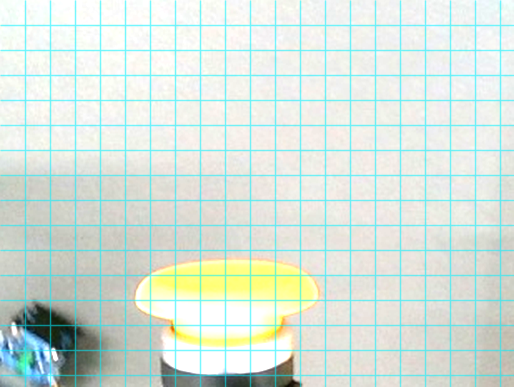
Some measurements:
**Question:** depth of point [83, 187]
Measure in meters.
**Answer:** 0.333 m.

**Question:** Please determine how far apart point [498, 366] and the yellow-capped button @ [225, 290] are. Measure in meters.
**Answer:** 0.249 m.

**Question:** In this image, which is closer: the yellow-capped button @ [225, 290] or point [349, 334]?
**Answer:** The yellow-capped button @ [225, 290].

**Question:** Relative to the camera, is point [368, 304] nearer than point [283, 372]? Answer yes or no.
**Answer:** No.

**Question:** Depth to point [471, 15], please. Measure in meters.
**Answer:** 0.295 m.

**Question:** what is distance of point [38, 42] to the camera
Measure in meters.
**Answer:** 0.319 m.

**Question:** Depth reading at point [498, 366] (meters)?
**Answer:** 0.331 m.

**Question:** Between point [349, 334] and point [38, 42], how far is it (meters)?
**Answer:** 0.214 m.

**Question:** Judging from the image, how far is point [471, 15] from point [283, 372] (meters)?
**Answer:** 0.219 m.

